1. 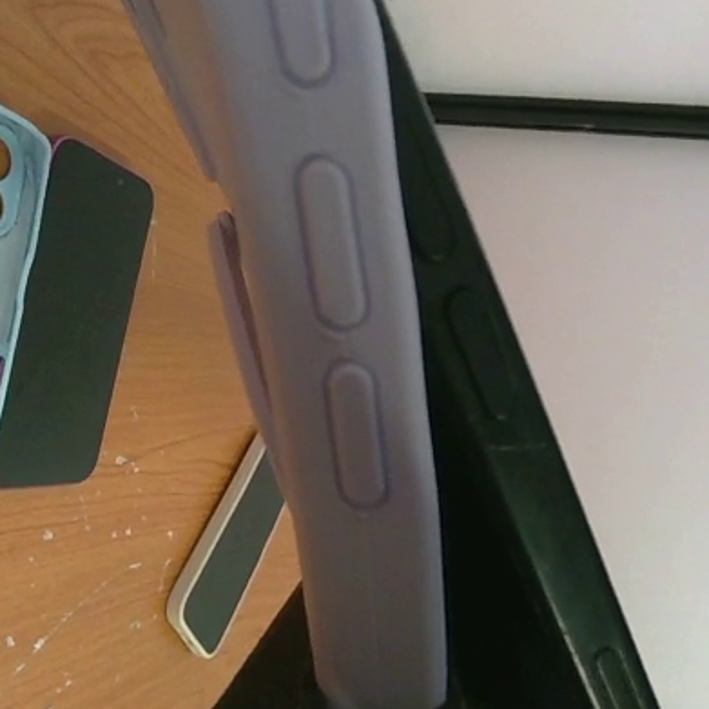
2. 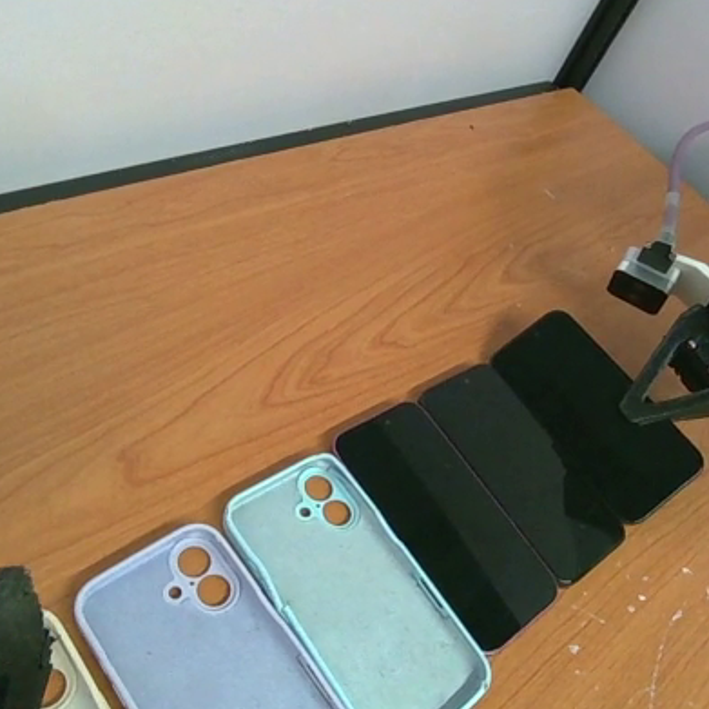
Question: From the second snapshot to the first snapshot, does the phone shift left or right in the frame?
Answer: Left

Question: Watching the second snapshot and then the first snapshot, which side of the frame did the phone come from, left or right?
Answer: Right

